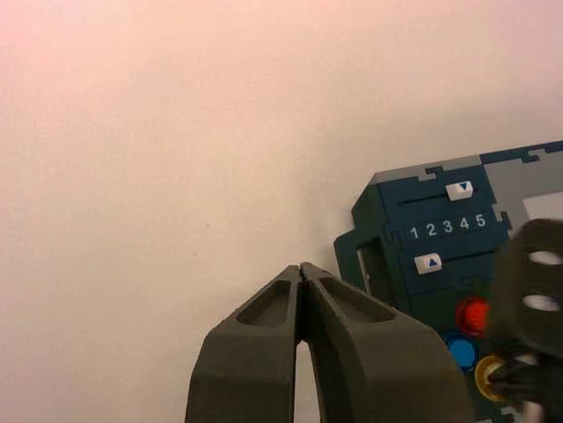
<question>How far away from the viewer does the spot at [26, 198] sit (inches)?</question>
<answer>16.5 in</answer>
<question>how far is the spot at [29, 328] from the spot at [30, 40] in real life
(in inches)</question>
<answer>14.1 in</answer>
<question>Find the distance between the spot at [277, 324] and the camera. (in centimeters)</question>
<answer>8.8 cm</answer>
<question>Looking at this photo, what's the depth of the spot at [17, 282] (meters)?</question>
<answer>0.393 m</answer>
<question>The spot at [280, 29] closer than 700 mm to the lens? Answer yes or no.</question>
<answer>yes</answer>
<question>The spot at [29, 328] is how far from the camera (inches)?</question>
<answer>15.0 in</answer>
